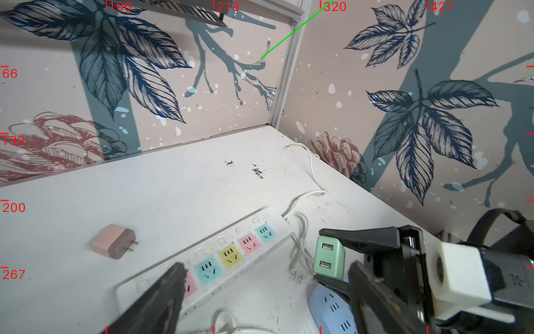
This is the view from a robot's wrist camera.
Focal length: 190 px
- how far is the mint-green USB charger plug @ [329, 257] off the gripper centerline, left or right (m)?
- Looks like 0.071 metres to the right.
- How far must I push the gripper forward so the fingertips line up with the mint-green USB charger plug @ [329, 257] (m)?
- Around 0.077 metres forward.
